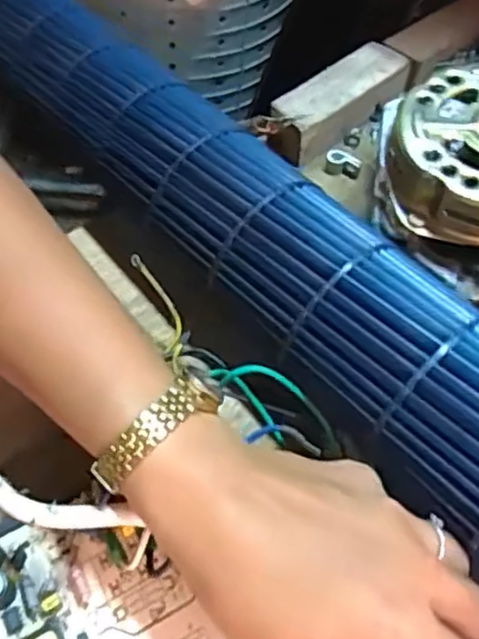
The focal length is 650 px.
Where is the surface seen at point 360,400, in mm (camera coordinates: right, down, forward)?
(55, 36, 307)

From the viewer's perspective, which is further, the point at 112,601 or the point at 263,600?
the point at 112,601

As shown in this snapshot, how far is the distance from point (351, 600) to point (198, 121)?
0.253 metres

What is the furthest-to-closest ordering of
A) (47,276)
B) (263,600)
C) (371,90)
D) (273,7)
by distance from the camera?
1. (273,7)
2. (371,90)
3. (47,276)
4. (263,600)

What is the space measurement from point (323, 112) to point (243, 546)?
31.4 cm

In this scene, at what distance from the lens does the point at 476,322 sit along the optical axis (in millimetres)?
306

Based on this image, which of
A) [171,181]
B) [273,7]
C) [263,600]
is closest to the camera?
[263,600]

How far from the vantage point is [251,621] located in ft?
0.828

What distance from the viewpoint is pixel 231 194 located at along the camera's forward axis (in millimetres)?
341

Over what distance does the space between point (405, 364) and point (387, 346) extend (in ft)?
0.037

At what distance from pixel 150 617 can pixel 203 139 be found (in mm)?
239

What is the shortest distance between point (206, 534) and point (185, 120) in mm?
227

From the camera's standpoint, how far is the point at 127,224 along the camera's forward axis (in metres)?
0.449

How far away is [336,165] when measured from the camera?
46.9cm

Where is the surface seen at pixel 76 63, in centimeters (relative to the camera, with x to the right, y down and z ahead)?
(-10.6, -16.7, 40.2)

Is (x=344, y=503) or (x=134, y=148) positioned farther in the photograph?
(x=134, y=148)

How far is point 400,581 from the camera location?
0.837 ft

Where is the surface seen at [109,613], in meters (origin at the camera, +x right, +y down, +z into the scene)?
(-0.058, 0.128, 0.305)

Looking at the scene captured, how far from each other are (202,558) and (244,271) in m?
0.140

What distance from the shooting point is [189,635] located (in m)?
0.302

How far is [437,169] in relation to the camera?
0.344 m

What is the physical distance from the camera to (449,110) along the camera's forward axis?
36.4cm

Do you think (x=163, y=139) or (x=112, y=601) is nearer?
(x=112, y=601)
